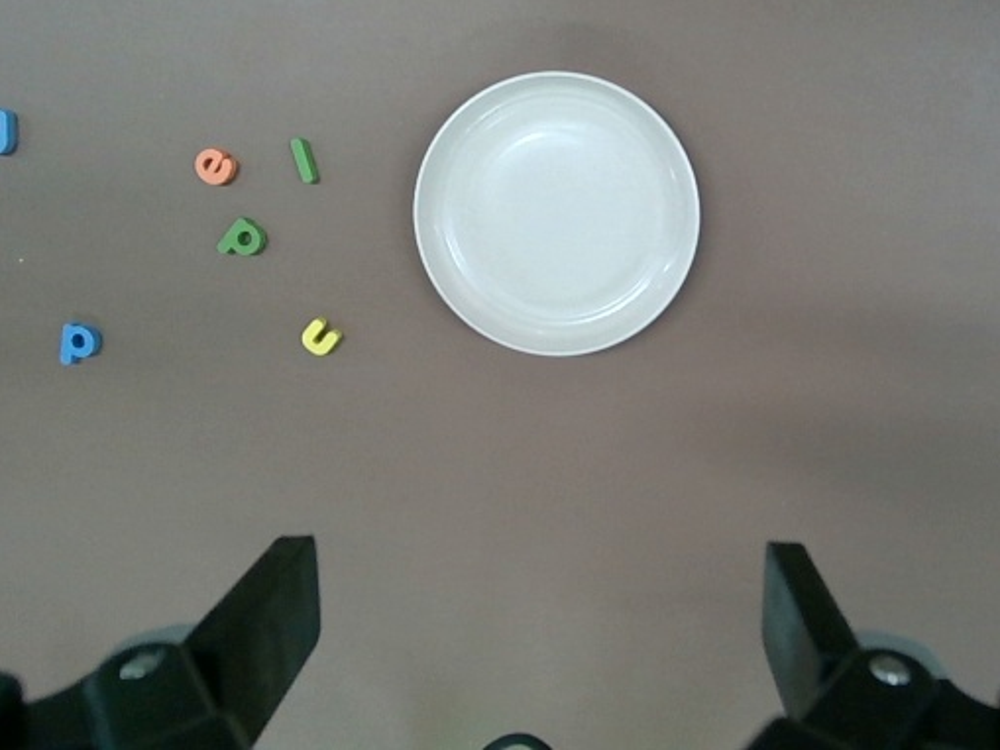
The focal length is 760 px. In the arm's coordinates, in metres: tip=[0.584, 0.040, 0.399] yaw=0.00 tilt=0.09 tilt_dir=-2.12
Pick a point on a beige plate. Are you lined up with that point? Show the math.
Beige plate: at (556, 213)
Going straight down, the gripper lands at: (602, 260)
Gap right in the image ≈ -0.032 m
Gap up in the image ≈ 0.035 m
Image right, in the arm's axes = (cos(yaw), sin(yaw)) = (cos(0.00), sin(0.00)) = (1.000, 0.000)
Image up, in the arm's axes = (-sin(yaw), cos(yaw)) = (0.000, 1.000)
Move = gap right × image right + gap up × image up = -0.032 × (1.000, 0.000) + 0.035 × (0.000, 1.000) = (-0.032, 0.035) m
Target = tip + move = (0.584, 0.040) + (-0.032, 0.035) = (0.552, 0.075) m
Length of the move = √((-0.032)² + 0.035²) = 0.047 m
Lined up (within 0.02 m)? 0.047 ≥ 0.02, so no
